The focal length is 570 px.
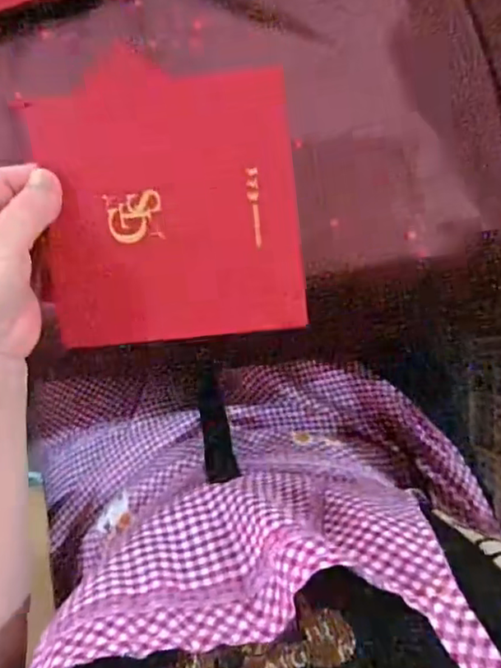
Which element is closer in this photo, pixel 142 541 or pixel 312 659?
pixel 312 659

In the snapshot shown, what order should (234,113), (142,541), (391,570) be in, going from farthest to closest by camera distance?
(234,113) > (142,541) > (391,570)

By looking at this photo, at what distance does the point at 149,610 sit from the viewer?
0.26 meters

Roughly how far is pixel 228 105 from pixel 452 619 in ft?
1.22

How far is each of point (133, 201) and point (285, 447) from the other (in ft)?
0.79

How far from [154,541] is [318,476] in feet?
0.53

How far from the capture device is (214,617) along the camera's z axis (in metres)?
0.26

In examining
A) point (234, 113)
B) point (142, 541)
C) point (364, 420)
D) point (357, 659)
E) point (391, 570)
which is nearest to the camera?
point (357, 659)

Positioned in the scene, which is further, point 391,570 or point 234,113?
point 234,113

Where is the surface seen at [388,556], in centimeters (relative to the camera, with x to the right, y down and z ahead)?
(6.0, 9.8, 26.7)

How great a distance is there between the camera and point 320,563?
23.9 cm

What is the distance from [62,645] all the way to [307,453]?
24.7cm

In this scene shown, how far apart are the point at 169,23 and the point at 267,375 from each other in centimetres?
32.5

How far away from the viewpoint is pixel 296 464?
43.7cm

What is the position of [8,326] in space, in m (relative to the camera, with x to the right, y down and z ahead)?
(-0.121, -0.004, 0.279)

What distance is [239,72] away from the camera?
1.410ft

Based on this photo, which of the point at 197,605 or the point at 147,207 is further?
the point at 147,207

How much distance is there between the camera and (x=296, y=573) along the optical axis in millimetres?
244

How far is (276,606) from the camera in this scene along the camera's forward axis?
0.26 m

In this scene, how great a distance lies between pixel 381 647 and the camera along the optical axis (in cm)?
23.7

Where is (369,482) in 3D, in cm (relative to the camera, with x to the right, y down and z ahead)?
(8.6, 10.8, 43.5)

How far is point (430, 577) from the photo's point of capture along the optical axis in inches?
9.83

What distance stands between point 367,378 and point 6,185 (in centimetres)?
36.8
